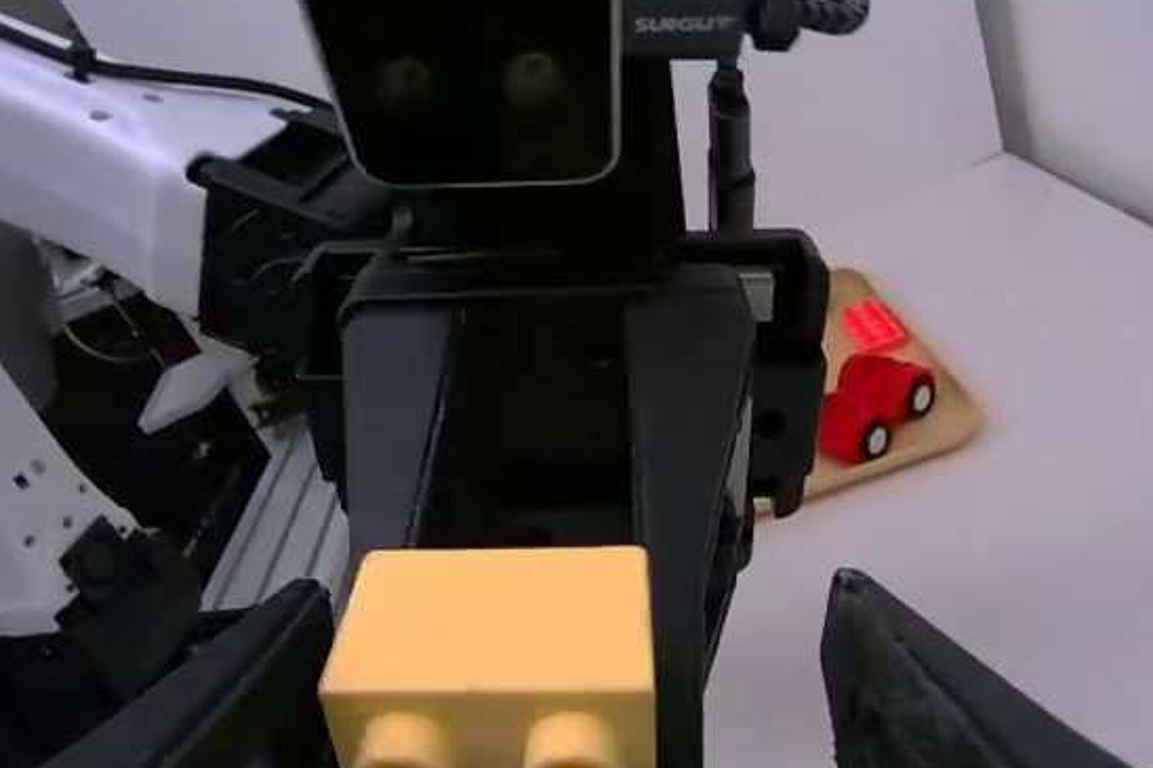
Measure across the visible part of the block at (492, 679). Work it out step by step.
Actual size ≈ 3.1 cm
Endpoints: (322, 679), (653, 679)
Apparent size = 653 - 322 = 331 px
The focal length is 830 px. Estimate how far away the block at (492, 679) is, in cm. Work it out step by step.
Depth = focal length × actual size / apparent size = 830 × 3.1 / 331 = 7.8 cm
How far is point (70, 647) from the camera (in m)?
0.377
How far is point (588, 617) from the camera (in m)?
0.083
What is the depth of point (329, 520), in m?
0.688
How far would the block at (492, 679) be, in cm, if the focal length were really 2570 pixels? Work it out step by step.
Depth = focal length × actual size / apparent size = 2570 × 3.1 / 331 = 24.1 cm
